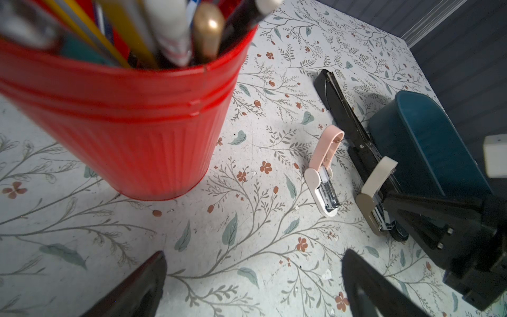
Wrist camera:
From this vantage point, how far off is the red bucket located at (131, 131)?
=> 6.3 cm
Distance and direction, both horizontal and vertical, from the gripper's aim to the red bucket located at (131, 131)?
=> 4.2 cm to the left, then 6.7 cm up
